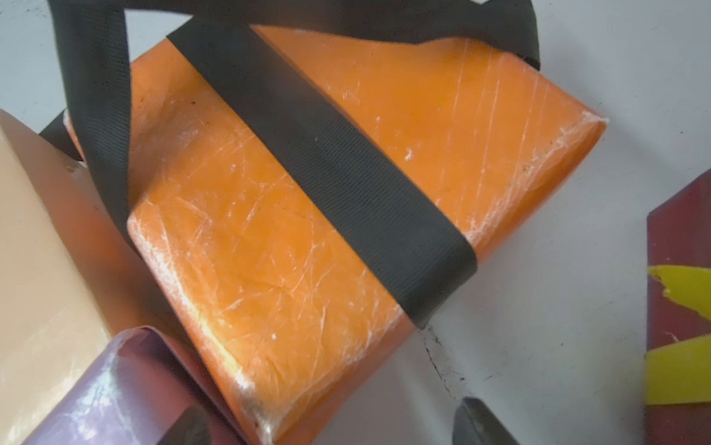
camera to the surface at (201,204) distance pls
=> ~12.6 centimeters
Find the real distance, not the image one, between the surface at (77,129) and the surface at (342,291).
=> ~9.2 centimeters
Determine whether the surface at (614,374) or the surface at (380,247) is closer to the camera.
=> the surface at (380,247)
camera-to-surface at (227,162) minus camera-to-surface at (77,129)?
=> ~2.5 centimeters
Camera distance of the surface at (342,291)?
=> ~11.9 centimeters
